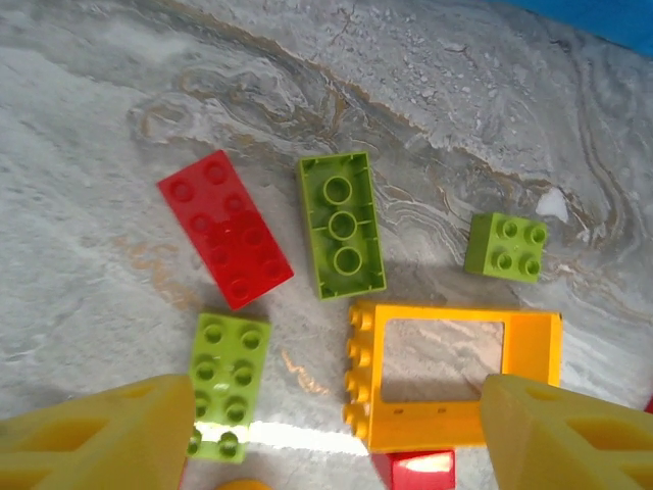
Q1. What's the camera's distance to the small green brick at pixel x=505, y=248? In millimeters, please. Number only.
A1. 200

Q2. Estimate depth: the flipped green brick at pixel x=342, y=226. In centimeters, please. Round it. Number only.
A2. 18

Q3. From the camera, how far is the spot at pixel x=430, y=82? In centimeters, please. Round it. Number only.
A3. 21

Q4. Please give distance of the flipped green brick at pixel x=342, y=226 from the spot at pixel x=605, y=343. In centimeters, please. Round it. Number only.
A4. 18

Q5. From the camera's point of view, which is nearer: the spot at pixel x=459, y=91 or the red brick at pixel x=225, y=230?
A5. red brick at pixel x=225, y=230

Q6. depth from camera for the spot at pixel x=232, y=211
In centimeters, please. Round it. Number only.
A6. 17

